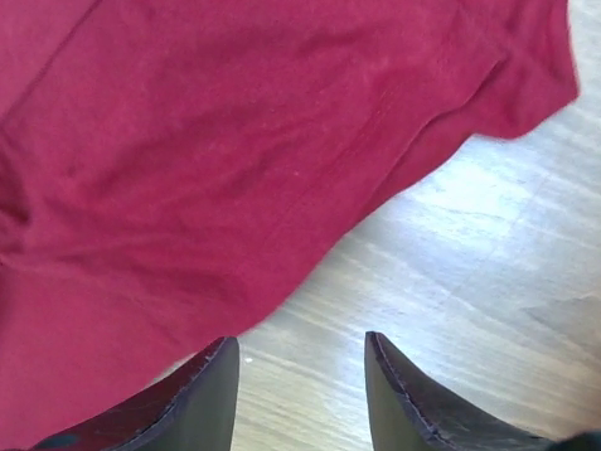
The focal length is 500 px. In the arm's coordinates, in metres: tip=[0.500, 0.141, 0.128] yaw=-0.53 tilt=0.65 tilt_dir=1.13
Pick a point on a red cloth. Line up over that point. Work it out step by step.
Red cloth: at (145, 150)
Going straight down, the gripper lands at: (320, 277)
Offset right in the image: about -0.078 m
Offset up in the image: about 0.061 m
Image right, in the arm's axes = (cos(yaw), sin(yaw)) = (cos(-0.53), sin(-0.53)) = (0.863, -0.506)
Image up, in the arm's axes = (-sin(yaw), cos(yaw)) = (0.506, 0.863)
Move = offset right * image right + offset up * image up = -0.078 * (0.863, -0.506) + 0.061 * (0.506, 0.863) = (-0.036, 0.092) m
Target = tip + move = (0.500, 0.141) + (-0.036, 0.092) = (0.464, 0.233) m
Length of the move = sqrt((-0.036)^2 + 0.092^2) = 0.099 m
Lined up to begin with (within 0.02 m)? 0.099 >= 0.02, so no
